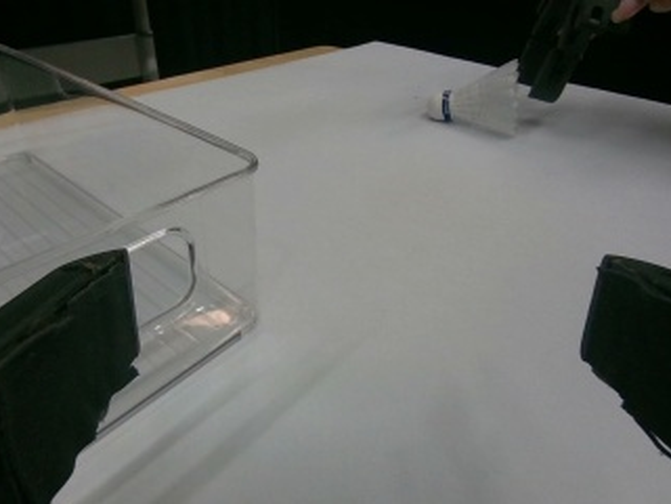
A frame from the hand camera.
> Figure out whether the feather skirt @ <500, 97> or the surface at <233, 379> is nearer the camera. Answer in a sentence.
Between the surface at <233, 379> and the feather skirt @ <500, 97>, the one closer to the camera is the surface at <233, 379>.
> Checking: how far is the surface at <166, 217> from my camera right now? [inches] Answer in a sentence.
In camera coordinates, the surface at <166, 217> has a depth of 5.3 inches.
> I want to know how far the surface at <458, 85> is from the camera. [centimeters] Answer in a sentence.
The z-distance from the camera to the surface at <458, 85> is 52.5 centimeters.
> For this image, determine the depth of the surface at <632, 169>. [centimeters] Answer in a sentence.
The surface at <632, 169> is at a depth of 37.2 centimeters.
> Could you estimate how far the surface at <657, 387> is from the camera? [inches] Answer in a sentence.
The surface at <657, 387> sits 2.9 inches from the camera.
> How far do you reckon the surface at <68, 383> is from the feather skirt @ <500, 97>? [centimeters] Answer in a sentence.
The real-world distance between the surface at <68, 383> and the feather skirt @ <500, 97> is approximately 41.8 centimeters.
